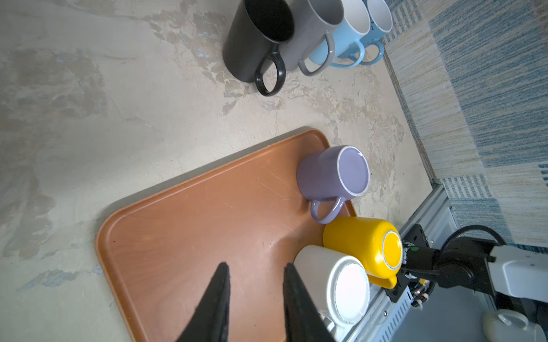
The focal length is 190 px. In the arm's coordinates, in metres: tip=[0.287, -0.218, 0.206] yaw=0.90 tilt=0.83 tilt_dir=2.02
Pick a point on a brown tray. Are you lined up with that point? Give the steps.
Brown tray: at (235, 215)
Spot straight below the gripper: (200, 240)
Gap right in the picture ≈ 0.046 m
Gap up in the picture ≈ 0.030 m
Picture right, in the arm's axes = (cos(yaw), sin(yaw)) = (cos(0.90), sin(0.90)) = (0.622, 0.783)
Picture up, in the arm's axes = (-sin(yaw), cos(yaw)) = (-0.783, 0.622)
Move = gap right × picture right + gap up × picture up = 0.046 × (0.622, 0.783) + 0.030 × (-0.783, 0.622) = (0.005, 0.055) m
Target = tip + move = (0.287, -0.218) + (0.005, 0.055) = (0.292, -0.163) m
Length of the move = √(0.005² + 0.055²) = 0.055 m
Lined up (within 0.02 m)? 0.055 ≥ 0.02, so no
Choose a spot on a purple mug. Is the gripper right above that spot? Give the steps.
Purple mug: at (332, 171)
Spot straight below the gripper: (200, 240)
Gap right in the picture ≈ 0.167 m
Gap up in the picture ≈ 0.088 m
Picture right, in the arm's axes = (cos(yaw), sin(yaw)) = (cos(0.90), sin(0.90)) = (0.622, 0.783)
Picture up, in the arm's axes = (-sin(yaw), cos(yaw)) = (-0.783, 0.622)
Move = gap right × picture right + gap up × picture up = 0.167 × (0.622, 0.783) + 0.088 × (-0.783, 0.622) = (0.035, 0.185) m
Target = tip + move = (0.287, -0.218) + (0.035, 0.185) = (0.322, -0.033) m
Length of the move = √(0.035² + 0.185²) = 0.188 m
Lined up (within 0.02 m)? 0.188 ≥ 0.02, so no
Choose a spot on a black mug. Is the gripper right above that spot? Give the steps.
Black mug: at (263, 23)
Spot straight below the gripper: (200, 240)
Gap right in the picture ≈ 0.064 m
Gap up in the picture ≈ 0.310 m
Picture right, in the arm's axes = (cos(yaw), sin(yaw)) = (cos(0.90), sin(0.90)) = (0.622, 0.783)
Picture up, in the arm's axes = (-sin(yaw), cos(yaw)) = (-0.783, 0.622)
Move = gap right × picture right + gap up × picture up = 0.064 × (0.622, 0.783) + 0.310 × (-0.783, 0.622) = (-0.203, 0.243) m
Target = tip + move = (0.287, -0.218) + (-0.203, 0.243) = (0.084, 0.025) m
Length of the move = √((-0.203)² + 0.243²) = 0.317 m
Lined up (within 0.02 m)? 0.317 ≥ 0.02, so no
